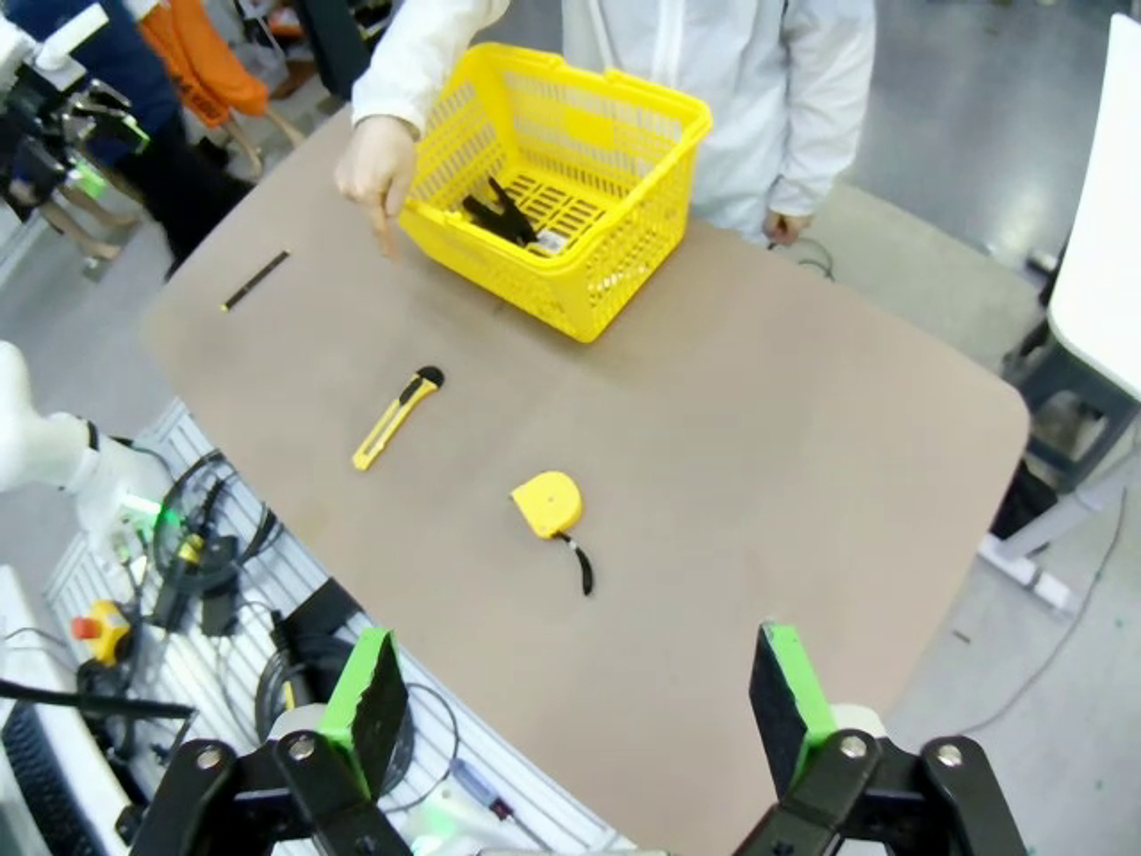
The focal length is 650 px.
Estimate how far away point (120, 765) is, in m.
0.740
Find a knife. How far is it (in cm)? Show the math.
Location: (396, 416)
Edges: (357, 467), (438, 367)
Size in the image = sqrt((438 - 357)^2 + (467 - 367)^2) = 129 px
Real size: about 14.6 cm
Distance from the camera = focal length * real size / size in the image = 650 * 14.6 / 129 = 73.6 cm
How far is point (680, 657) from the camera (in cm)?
56.1
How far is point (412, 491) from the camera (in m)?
0.685
